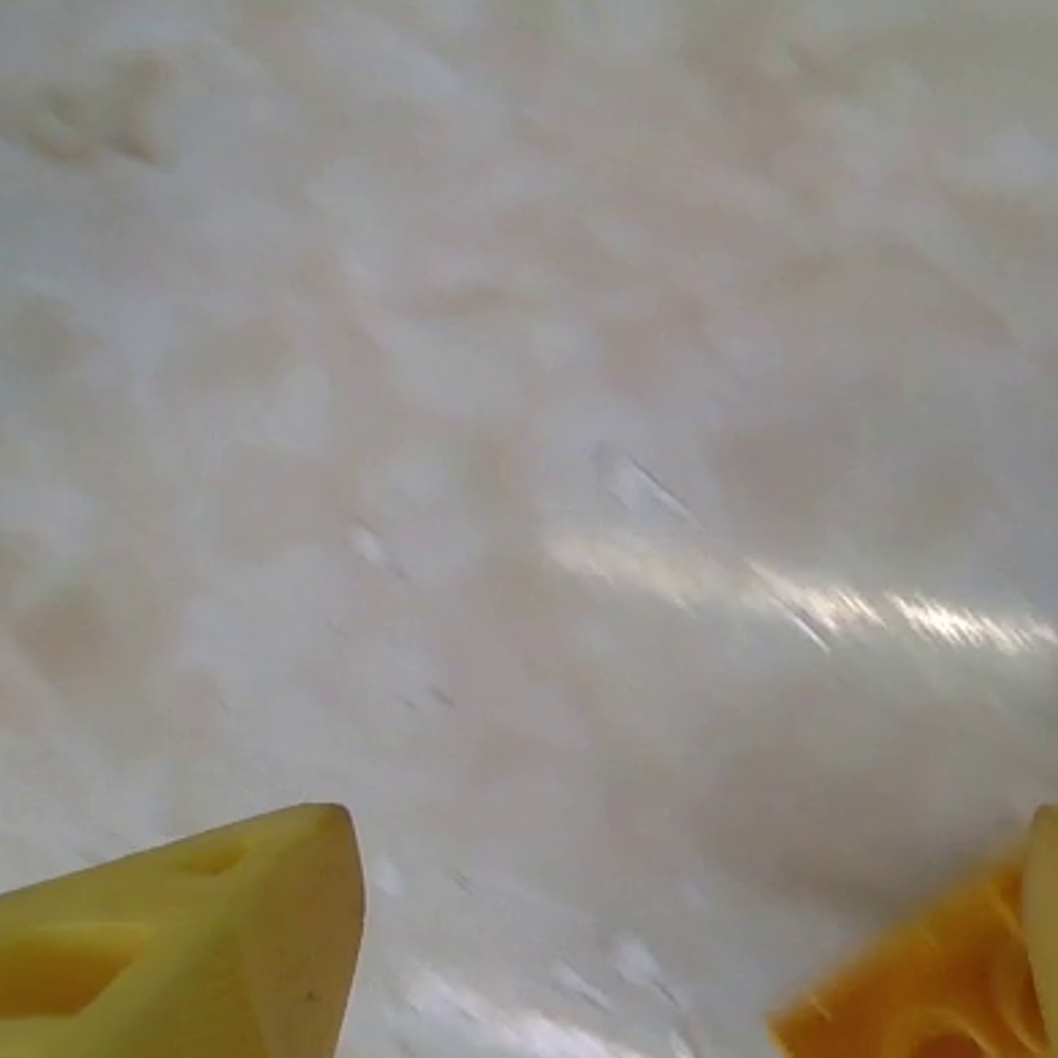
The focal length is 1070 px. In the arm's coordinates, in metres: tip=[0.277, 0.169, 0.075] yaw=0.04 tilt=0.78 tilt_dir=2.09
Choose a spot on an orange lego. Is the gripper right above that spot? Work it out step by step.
Orange lego: at (931, 1015)
Spot straight below the gripper: (875, 797)
Offset right in the image ~ 0.011 m
Offset up in the image ~ -0.021 m
Image right, in the arm's axes = (cos(yaw), sin(yaw)) = (cos(0.04), sin(0.04)) = (0.999, 0.040)
Image up, in the arm's axes = (-sin(yaw), cos(yaw)) = (-0.040, 0.999)
Move = offset right * image right + offset up * image up = 0.011 * (0.999, 0.040) + (-0.021) * (-0.040, 0.999) = (0.012, -0.021) m
Target = tip + move = (0.277, 0.169) + (0.012, -0.021) = (0.289, 0.148) m
Distance to move = sqrt(0.012**2 + (-0.021)**2) = 0.024 m
Lined up (within 0.02 m)? 0.024 >= 0.02, so no
